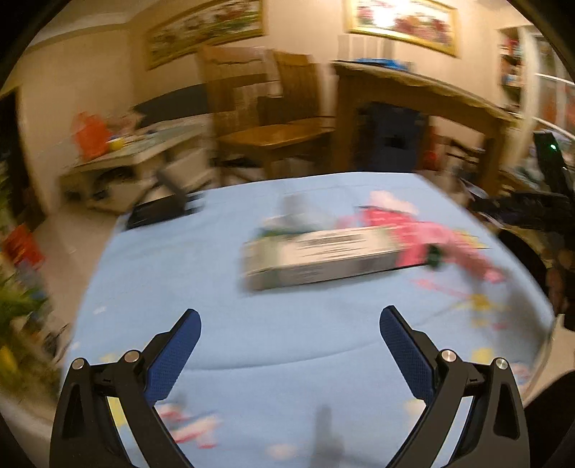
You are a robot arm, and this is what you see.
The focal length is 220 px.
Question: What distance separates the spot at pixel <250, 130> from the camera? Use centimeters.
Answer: 97.1

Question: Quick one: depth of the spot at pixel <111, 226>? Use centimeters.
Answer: 112.3

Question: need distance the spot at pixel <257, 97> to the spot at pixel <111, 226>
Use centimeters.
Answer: 123.7

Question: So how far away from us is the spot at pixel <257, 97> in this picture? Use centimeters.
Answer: 98.8

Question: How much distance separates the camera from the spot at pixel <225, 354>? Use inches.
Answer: 6.3

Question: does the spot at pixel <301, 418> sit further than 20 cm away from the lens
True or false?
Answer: False.

